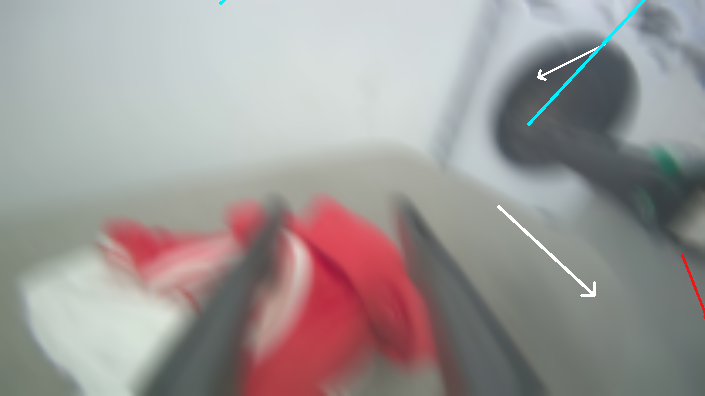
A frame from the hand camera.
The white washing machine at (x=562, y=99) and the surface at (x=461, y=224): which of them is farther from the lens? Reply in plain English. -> The white washing machine at (x=562, y=99), it's more distant.
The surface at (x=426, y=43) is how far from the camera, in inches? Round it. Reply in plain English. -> Somewhere near 27 inches.
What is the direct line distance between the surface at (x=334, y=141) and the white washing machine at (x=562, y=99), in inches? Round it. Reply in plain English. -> Looks like 27 inches.
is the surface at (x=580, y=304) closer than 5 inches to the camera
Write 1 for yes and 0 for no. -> 0
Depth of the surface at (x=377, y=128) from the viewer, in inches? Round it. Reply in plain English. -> Close to 32 inches.
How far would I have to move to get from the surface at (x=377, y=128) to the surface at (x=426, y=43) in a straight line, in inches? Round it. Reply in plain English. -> I'd say 10 inches.
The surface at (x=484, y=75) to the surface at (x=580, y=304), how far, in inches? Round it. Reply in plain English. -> Roughly 24 inches.
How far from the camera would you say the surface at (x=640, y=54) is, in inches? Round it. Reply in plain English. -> The depth is 27 inches.
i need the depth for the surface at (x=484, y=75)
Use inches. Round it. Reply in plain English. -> Maybe 29 inches.
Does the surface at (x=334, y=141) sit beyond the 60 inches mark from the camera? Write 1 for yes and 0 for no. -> 0
